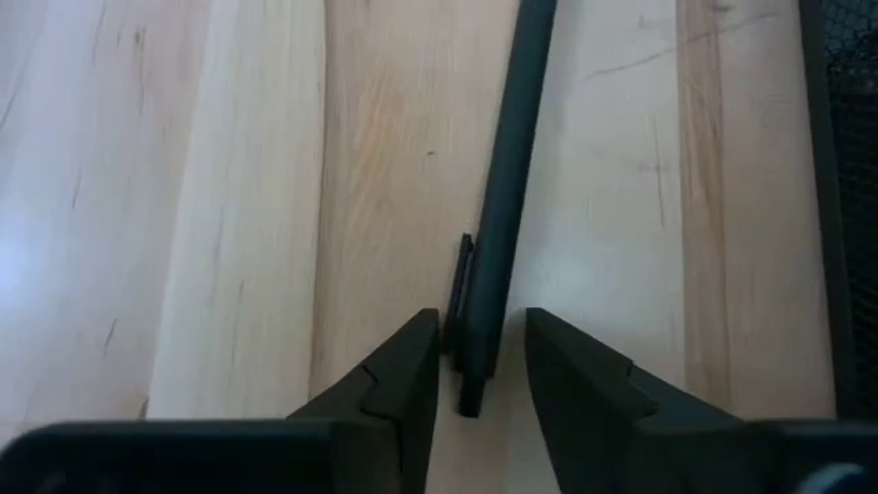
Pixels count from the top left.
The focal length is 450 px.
left/right distance from the fingertips to the dark pen at (506, 179)
(in cm)
=> 0.5cm right
Homework: in the wrist camera image, how far above or below the gripper axis is the dark pen at (506, 179), in cm?
=> 3.5cm up
How far is the dark pen at (506, 179) beyond where the jaws currently end, along the gripper axis, in cm?
=> ~1.2cm
